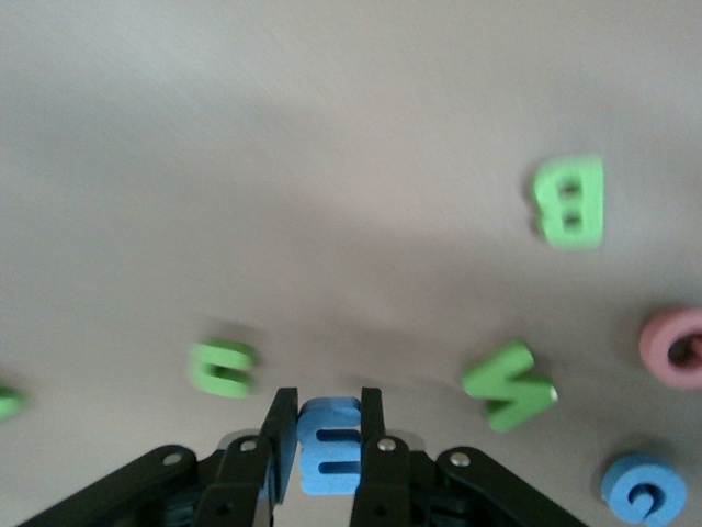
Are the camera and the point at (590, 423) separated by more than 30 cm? Nope.
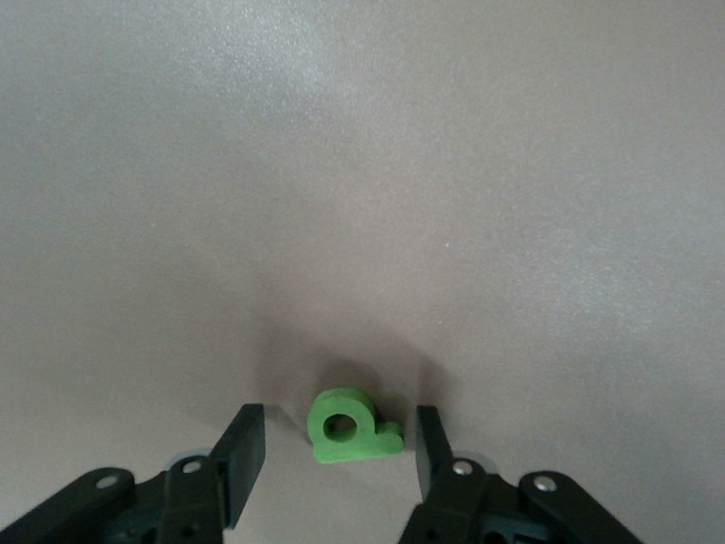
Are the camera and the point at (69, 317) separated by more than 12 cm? Yep.
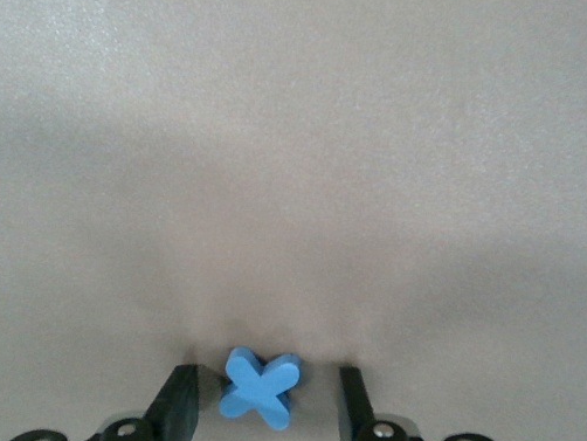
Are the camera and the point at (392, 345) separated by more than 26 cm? Nope.
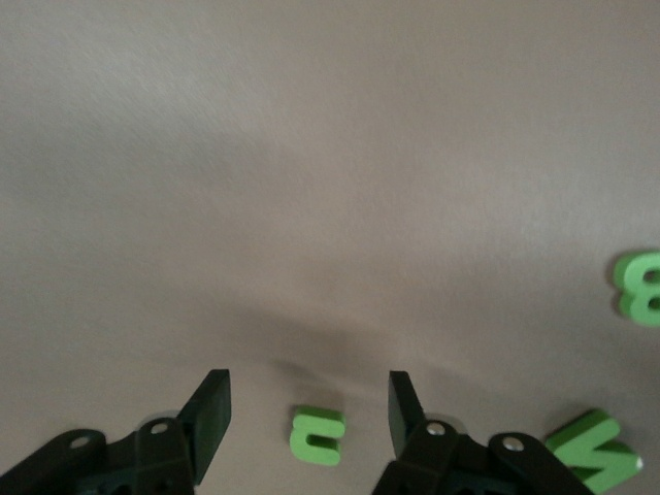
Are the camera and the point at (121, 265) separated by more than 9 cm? Yep.
